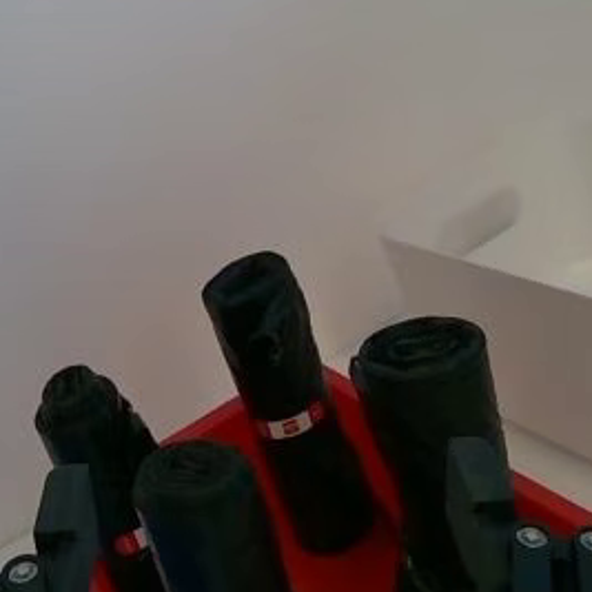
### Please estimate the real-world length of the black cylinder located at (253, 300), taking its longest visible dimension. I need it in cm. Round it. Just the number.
16

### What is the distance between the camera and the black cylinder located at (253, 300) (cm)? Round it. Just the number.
39

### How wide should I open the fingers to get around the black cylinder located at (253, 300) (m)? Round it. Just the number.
0.04

